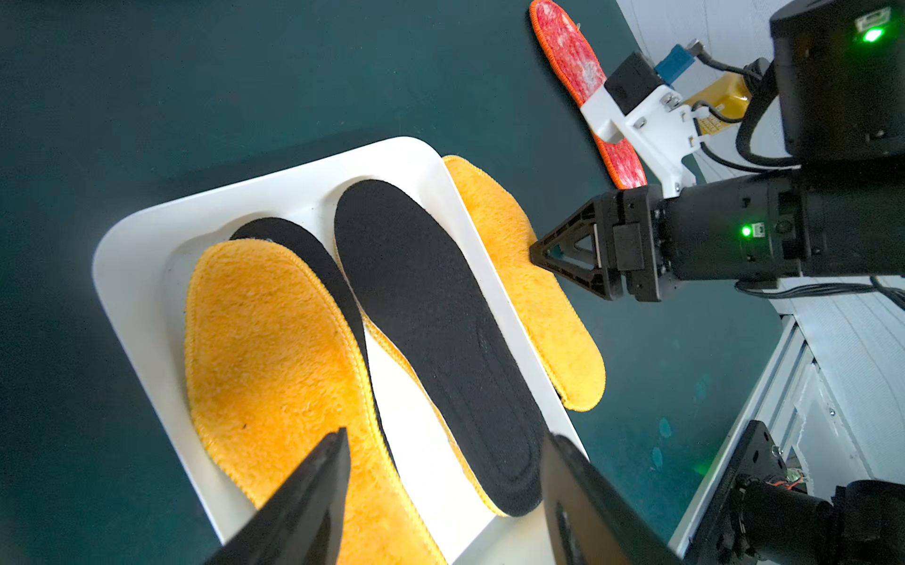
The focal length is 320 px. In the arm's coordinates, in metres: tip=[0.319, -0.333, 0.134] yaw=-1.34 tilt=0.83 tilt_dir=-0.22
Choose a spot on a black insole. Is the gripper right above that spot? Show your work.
Black insole: pixel (407, 269)
Going straight down, the gripper lands at: (376, 412)
Offset right in the picture ≈ 0.016 m
Offset up in the picture ≈ 0.081 m
Picture right, in the arm's axes = (cos(yaw), sin(yaw)) = (cos(-1.34), sin(-1.34)) = (0.229, -0.973)
Picture up, in the arm's axes = (-sin(yaw), cos(yaw)) = (0.973, 0.229)
Move = offset right * picture right + offset up * picture up = 0.016 * (0.229, -0.973) + 0.081 * (0.973, 0.229) = (0.082, 0.003) m
New position = tip + move = (0.319, -0.333) + (0.082, 0.003) = (0.401, -0.330) m
Distance to move = sqrt(0.082^2 + 0.003^2) = 0.082 m
Lined up (within 0.02 m)? 0.082 >= 0.02, so no
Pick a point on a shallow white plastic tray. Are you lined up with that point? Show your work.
Shallow white plastic tray: pixel (149, 252)
Going straight down, the gripper lands at: (376, 412)
Offset right in the picture ≈ -0.115 m
Offset up in the picture ≈ 0.075 m
Picture right, in the arm's axes = (cos(yaw), sin(yaw)) = (cos(-1.34), sin(-1.34)) = (0.229, -0.973)
Picture up, in the arm's axes = (-sin(yaw), cos(yaw)) = (0.973, 0.229)
Move = offset right * picture right + offset up * picture up = -0.115 * (0.229, -0.973) + 0.075 * (0.973, 0.229) = (0.047, 0.129) m
New position = tip + move = (0.319, -0.333) + (0.047, 0.129) = (0.366, -0.204) m
Distance to move = sqrt(0.047^2 + 0.129^2) = 0.137 m
Lined up (within 0.02 m)? 0.137 >= 0.02, so no
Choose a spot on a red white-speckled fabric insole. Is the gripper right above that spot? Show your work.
Red white-speckled fabric insole: pixel (570, 55)
Going straight down, the gripper lands at: (376, 412)
Offset right in the picture ≈ 0.197 m
Offset up in the picture ≈ 0.333 m
Picture right, in the arm's axes = (cos(yaw), sin(yaw)) = (cos(-1.34), sin(-1.34)) = (0.229, -0.973)
Picture up, in the arm's axes = (-sin(yaw), cos(yaw)) = (0.973, 0.229)
Move = offset right * picture right + offset up * picture up = 0.197 * (0.229, -0.973) + 0.333 * (0.973, 0.229) = (0.369, -0.115) m
New position = tip + move = (0.319, -0.333) + (0.369, -0.115) = (0.688, -0.448) m
Distance to move = sqrt(0.369^2 + (-0.115)^2) = 0.387 m
Lined up (within 0.02 m)? 0.387 >= 0.02, so no
